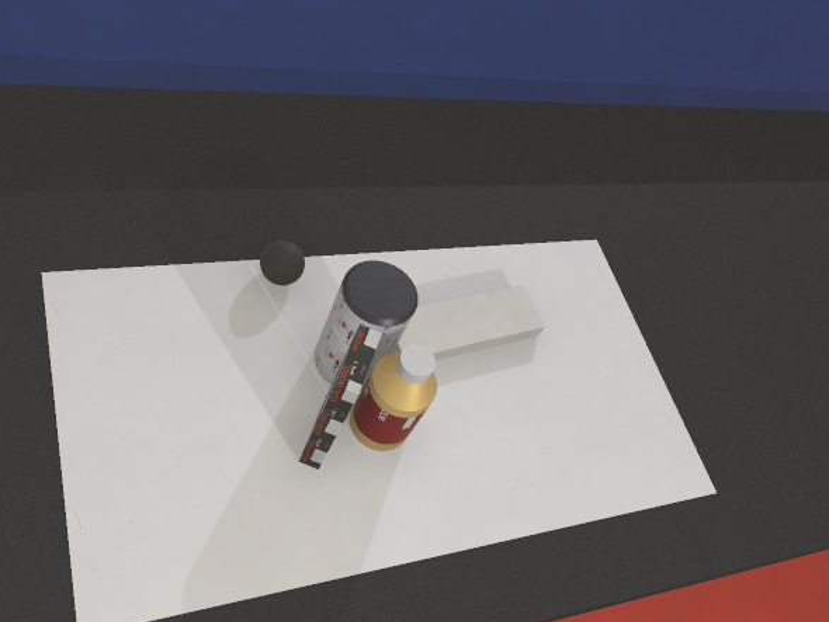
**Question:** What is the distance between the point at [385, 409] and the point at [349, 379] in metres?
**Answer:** 0.088

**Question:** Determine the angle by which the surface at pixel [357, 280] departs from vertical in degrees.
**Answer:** 89

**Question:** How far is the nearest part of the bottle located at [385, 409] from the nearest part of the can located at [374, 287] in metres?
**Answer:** 0.007

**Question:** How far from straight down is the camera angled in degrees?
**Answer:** 38

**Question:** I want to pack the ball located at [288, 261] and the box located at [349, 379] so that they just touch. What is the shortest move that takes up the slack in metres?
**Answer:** 0.125

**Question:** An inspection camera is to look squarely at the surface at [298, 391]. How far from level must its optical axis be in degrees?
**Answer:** 90

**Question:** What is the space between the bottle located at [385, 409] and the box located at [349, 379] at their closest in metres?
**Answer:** 0.009

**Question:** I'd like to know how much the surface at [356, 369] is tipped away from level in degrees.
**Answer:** 0

